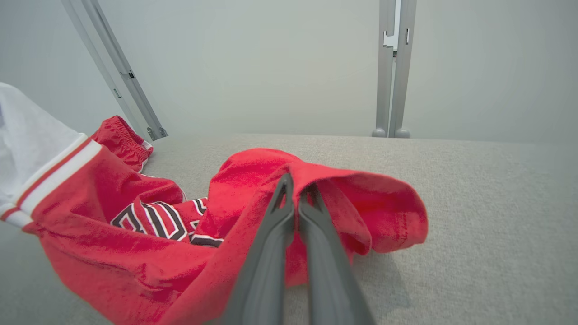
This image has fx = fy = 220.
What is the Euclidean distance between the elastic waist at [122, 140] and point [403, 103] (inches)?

26.7 in.

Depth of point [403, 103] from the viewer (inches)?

24.1 in.

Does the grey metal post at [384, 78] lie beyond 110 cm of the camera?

No.

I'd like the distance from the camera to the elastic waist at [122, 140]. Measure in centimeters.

42.9 cm.

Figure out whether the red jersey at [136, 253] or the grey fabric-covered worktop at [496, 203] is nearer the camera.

The red jersey.

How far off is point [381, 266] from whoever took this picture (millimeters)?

203 mm.

